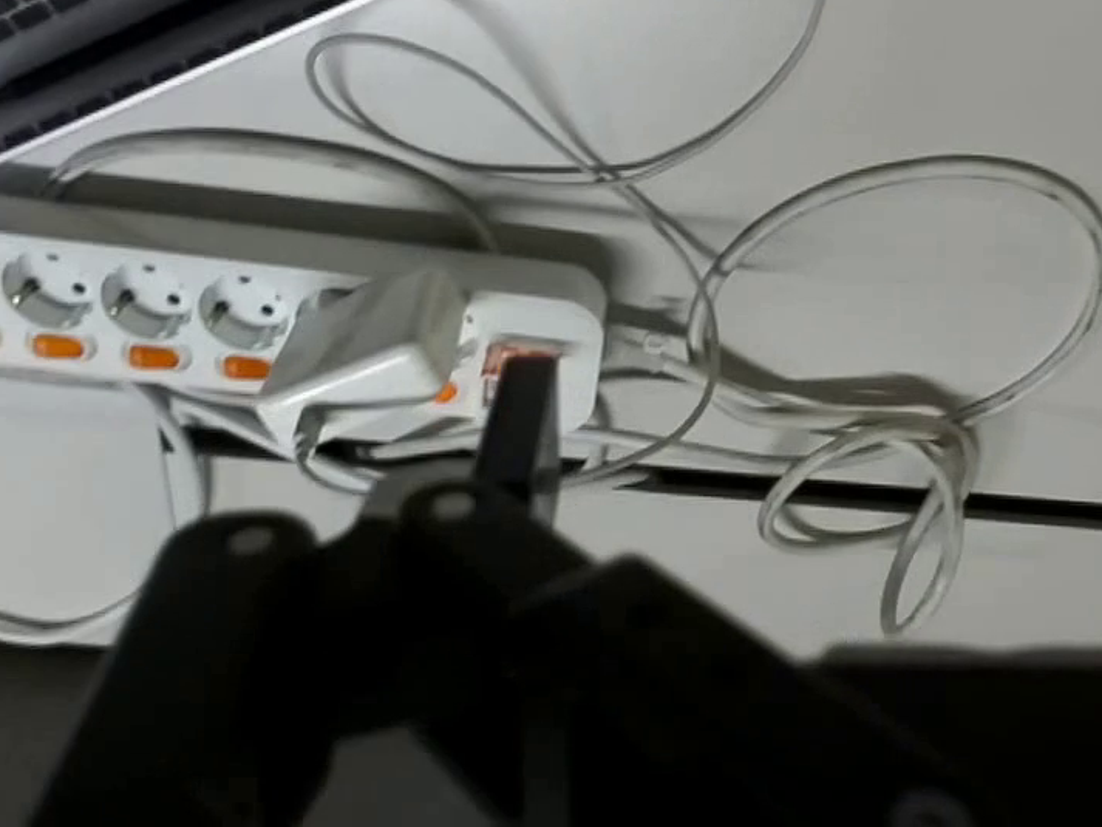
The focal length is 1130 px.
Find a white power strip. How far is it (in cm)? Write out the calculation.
Pixel: (158, 299)
Edge pixels: (226, 392), (246, 225)
Apparent size = sqrt((246 - 226)**2 + (392 - 225)**2) = 168 px
True size ~ 7.9 cm
Distance = focal length * true size / apparent size = 1130 * 7.9 / 168 = 53.1 cm
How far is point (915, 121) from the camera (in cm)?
51.0
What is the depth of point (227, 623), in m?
0.10
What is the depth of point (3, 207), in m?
0.50
